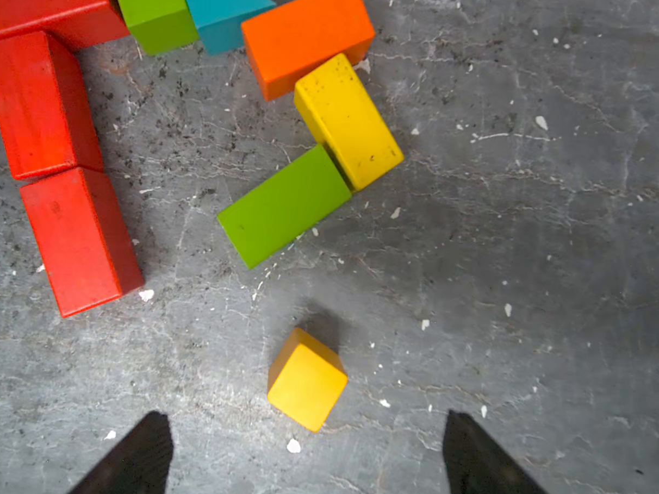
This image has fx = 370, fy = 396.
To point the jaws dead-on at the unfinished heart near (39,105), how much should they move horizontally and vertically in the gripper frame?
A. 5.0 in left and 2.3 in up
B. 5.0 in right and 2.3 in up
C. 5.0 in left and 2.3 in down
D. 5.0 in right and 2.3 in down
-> A
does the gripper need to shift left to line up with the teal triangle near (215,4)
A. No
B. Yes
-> B
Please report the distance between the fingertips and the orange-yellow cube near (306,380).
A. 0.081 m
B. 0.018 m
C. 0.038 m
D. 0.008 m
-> A
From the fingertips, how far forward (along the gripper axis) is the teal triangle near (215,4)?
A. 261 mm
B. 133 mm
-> B
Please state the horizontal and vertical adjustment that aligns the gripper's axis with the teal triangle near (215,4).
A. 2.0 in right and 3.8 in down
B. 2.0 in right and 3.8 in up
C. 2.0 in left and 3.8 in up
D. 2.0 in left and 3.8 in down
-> C
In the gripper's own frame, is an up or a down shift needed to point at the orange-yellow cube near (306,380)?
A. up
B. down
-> B
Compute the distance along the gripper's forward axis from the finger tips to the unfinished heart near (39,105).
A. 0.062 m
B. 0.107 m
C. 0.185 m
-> B
